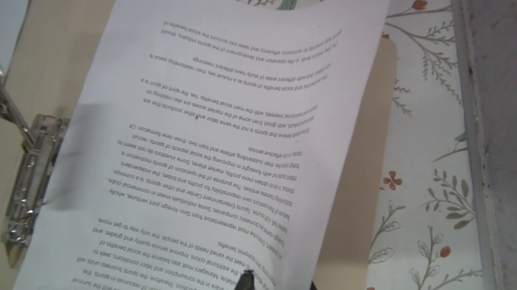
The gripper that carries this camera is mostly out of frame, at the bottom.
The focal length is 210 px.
pointing line of jaws within 0.04 m of the sheet @ column 206, row 147
no
how much further forward from the fingertips to the sheet @ column 206, row 147
Report lengths in m. A rough figure will do.
0.07 m
